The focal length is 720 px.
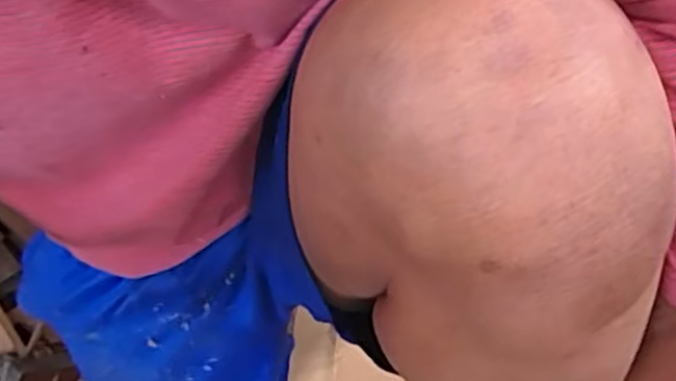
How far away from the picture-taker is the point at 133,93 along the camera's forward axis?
28.8cm

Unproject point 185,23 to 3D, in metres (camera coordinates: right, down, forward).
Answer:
(-0.056, -0.062, 0.272)

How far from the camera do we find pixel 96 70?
27.3 cm

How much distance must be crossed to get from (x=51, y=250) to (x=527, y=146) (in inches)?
19.56

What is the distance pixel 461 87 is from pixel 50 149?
0.666 ft

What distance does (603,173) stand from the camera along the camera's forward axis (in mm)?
185

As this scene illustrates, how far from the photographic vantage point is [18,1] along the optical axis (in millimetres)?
240

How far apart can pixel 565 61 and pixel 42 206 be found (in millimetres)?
281

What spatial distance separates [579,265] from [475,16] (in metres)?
0.074

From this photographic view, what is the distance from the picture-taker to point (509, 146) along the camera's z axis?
183 mm

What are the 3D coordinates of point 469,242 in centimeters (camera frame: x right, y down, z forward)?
(3.7, 1.4, 19.6)

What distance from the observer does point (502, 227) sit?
0.189m

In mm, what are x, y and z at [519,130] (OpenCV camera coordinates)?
(47, -16, 182)

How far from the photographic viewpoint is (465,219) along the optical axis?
0.192 metres

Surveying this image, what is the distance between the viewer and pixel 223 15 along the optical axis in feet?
0.838

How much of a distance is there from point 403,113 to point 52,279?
0.464 meters

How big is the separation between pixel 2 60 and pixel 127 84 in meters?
0.043

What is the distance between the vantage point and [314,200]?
0.254 meters
